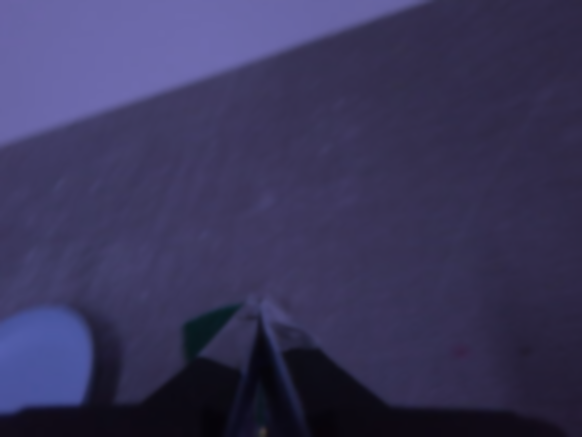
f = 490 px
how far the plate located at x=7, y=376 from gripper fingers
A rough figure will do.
42 centimetres.
